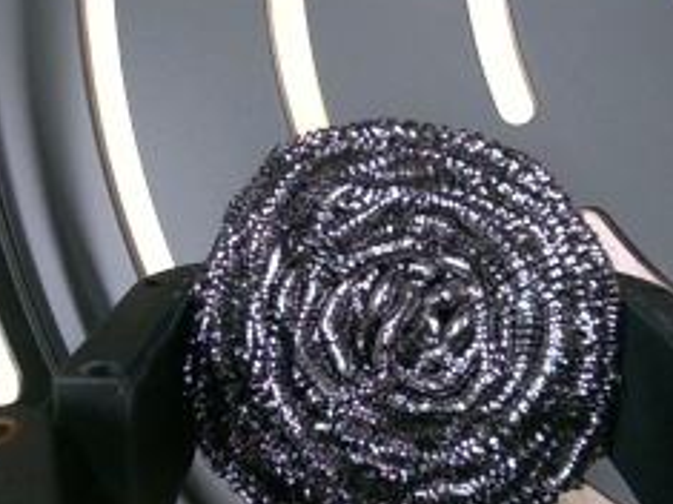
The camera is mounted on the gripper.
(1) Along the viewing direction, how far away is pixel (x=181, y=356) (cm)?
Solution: Depth: 8.3 cm.
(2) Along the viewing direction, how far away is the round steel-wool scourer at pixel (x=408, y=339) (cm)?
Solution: Depth: 7.9 cm.
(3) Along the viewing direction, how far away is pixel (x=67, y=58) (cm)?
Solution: Depth: 13.4 cm.
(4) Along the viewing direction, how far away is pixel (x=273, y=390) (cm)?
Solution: Depth: 7.9 cm.
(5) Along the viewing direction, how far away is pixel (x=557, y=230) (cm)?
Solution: Depth: 8.0 cm.
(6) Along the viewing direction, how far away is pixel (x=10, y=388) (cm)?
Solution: Depth: 13.7 cm.
